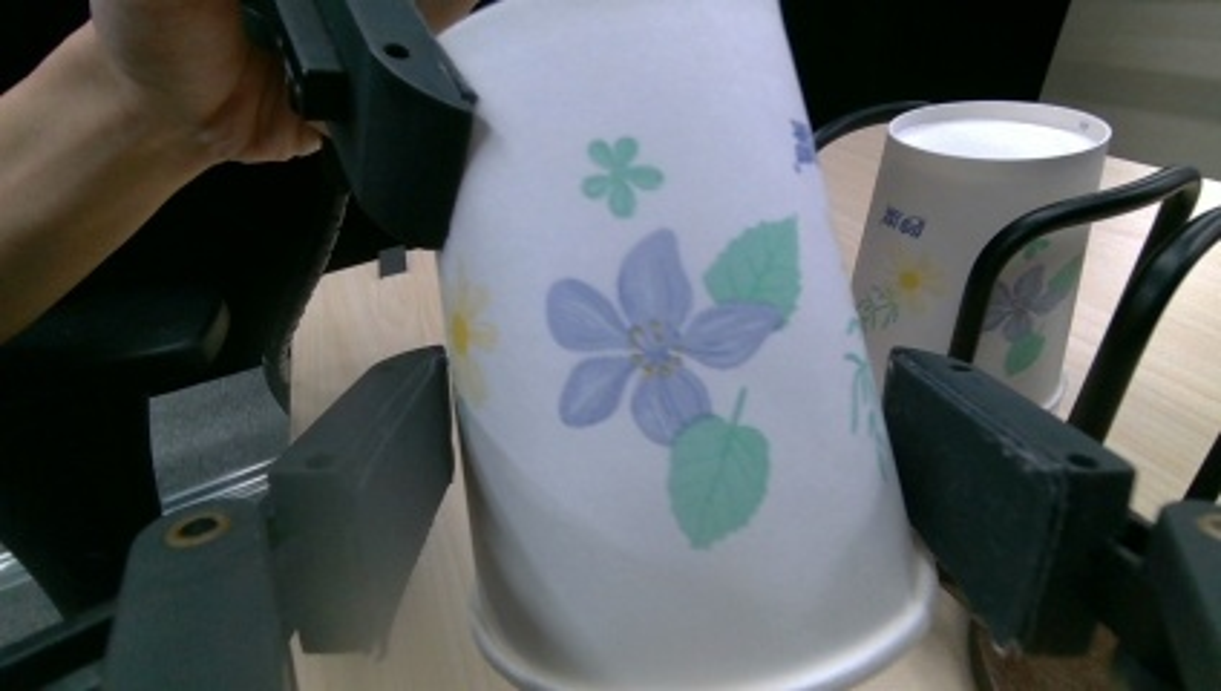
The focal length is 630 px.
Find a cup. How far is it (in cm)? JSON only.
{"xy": [701, 559], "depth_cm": 7.2}
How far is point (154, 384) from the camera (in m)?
0.31
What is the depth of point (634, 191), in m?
0.07
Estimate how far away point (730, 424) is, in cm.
7.3
